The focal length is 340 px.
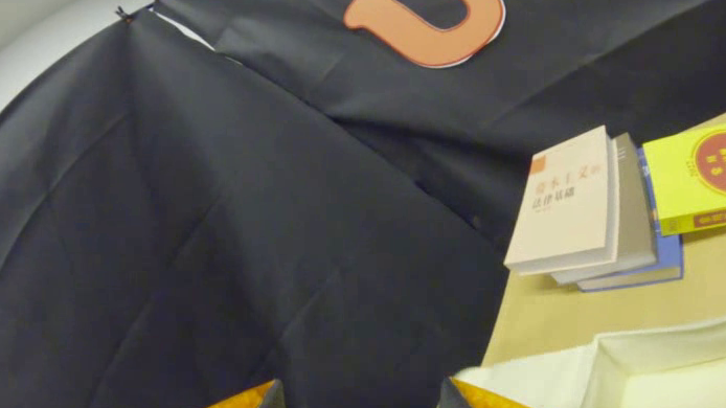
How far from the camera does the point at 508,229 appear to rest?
95.4cm

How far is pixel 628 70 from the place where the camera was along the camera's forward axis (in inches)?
18.54

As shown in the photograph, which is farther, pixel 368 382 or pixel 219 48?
pixel 219 48

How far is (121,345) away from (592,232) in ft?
3.474

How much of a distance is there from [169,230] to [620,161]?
1.054 meters

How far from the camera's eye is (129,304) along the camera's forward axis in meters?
0.702

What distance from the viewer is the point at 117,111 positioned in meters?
0.851

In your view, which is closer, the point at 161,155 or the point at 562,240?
the point at 562,240

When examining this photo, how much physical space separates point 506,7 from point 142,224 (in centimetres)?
108.2

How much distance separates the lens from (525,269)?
46.8cm

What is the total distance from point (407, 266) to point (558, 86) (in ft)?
2.213

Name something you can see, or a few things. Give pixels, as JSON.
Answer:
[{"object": "yellow book", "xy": [725, 171]}]

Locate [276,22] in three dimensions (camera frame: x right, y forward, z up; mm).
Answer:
(-256, 841, 627)

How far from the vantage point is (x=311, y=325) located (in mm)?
866

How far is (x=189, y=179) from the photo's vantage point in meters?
0.886

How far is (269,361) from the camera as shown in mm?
811

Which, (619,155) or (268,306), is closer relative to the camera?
(619,155)

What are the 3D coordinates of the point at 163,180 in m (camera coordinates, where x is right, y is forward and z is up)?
(-0.580, 0.861, 0.092)
